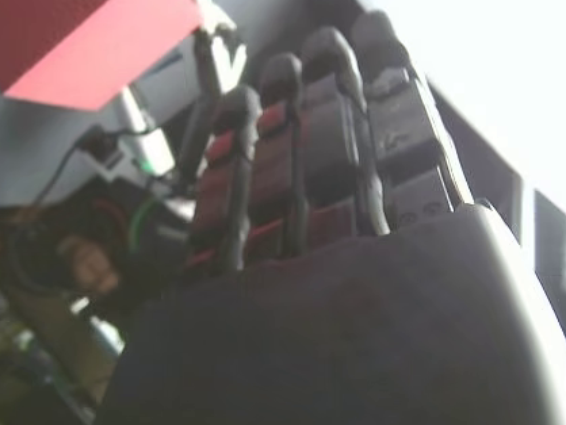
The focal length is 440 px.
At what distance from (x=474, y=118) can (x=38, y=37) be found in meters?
0.595

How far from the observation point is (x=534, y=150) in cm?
61.0

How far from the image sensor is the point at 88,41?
8.42 inches

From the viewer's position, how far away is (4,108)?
41.9 cm

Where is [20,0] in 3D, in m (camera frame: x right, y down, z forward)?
(-0.122, -0.099, 0.196)

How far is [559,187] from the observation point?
0.618m

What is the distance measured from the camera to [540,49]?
1.680ft

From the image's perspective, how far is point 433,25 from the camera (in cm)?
59.1

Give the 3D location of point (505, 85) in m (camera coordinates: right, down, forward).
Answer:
(0.281, -0.161, 0.574)

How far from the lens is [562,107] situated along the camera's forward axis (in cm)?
54.0

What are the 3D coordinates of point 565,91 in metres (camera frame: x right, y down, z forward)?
(0.324, -0.140, 0.524)

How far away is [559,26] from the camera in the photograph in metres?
0.482

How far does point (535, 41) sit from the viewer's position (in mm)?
511
